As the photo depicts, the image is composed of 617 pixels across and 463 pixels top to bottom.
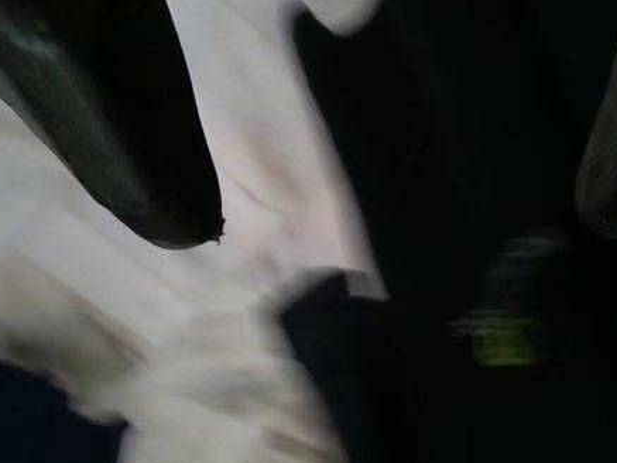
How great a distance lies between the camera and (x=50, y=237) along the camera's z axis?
0.845m

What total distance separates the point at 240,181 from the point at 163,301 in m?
0.251

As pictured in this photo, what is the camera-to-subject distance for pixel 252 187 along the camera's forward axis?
850 mm

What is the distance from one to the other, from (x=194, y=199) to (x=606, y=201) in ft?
0.215

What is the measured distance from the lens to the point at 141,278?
2.961 ft

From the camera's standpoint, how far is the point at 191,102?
0.088 meters

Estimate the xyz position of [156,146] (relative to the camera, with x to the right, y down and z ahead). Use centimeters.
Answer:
(-1.9, -1.0, 7.3)

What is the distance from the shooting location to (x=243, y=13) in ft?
2.411

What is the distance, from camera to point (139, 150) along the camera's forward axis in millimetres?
69

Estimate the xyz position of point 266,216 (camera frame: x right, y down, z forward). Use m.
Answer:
(-0.064, -0.021, 0.880)

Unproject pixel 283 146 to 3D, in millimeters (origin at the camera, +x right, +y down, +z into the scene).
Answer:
(-35, -120, 826)

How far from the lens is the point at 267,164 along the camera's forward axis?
0.835m

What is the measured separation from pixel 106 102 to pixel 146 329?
3.130 feet

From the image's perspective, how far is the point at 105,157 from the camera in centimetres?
6.9

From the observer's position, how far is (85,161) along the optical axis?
0.232 feet

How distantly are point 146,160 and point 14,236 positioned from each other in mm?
864
